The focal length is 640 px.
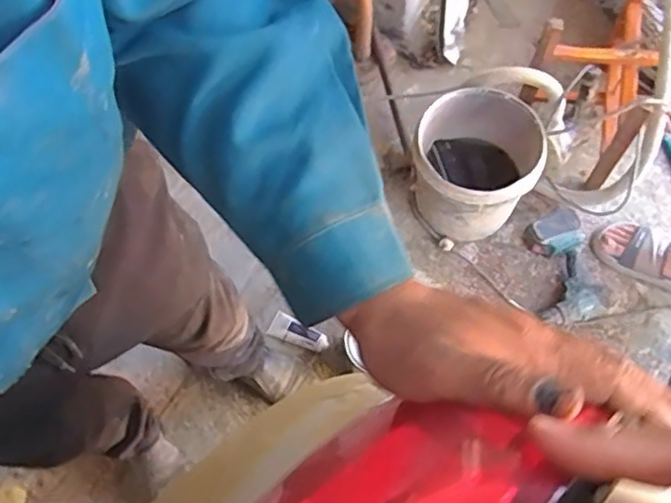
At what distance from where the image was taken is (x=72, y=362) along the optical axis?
62.5cm

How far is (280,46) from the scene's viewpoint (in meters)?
0.360

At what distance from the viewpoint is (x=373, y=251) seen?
1.190 feet

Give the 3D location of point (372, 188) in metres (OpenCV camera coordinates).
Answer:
(0.022, -0.037, 0.380)

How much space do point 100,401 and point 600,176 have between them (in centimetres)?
116.0

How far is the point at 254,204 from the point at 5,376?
0.173 metres

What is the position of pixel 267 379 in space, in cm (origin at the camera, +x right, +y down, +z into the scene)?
(-13.7, 26.0, 129.7)

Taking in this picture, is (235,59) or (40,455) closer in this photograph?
(235,59)

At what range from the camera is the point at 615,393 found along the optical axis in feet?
1.060

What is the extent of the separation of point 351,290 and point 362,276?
10 millimetres

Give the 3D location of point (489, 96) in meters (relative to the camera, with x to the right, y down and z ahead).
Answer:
(0.323, -0.325, 1.336)

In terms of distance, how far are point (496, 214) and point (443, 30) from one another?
0.569 meters

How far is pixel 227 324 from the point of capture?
90.4cm

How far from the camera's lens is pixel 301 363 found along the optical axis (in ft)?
4.442

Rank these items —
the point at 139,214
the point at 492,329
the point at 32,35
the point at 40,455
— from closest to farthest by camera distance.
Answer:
the point at 32,35, the point at 492,329, the point at 139,214, the point at 40,455

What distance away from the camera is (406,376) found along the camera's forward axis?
324mm

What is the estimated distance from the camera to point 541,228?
1.411m

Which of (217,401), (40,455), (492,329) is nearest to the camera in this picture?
(492,329)

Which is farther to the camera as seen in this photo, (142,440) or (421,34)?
(421,34)

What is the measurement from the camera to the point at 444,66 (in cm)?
166.6

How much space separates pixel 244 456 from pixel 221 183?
0.333 m

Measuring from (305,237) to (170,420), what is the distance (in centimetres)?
108.7
